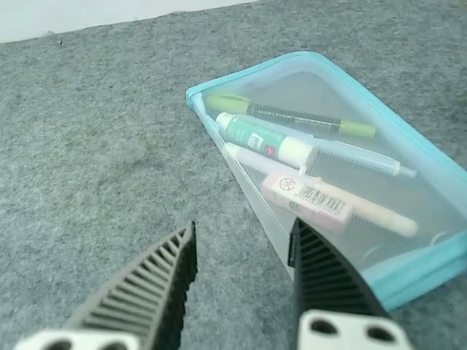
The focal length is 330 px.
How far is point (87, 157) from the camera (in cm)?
30.4
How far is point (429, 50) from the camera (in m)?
0.32
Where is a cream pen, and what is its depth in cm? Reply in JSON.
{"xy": [368, 211], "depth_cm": 20.0}
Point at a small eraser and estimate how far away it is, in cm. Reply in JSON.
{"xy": [317, 207], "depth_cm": 20.4}
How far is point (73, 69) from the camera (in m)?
0.40
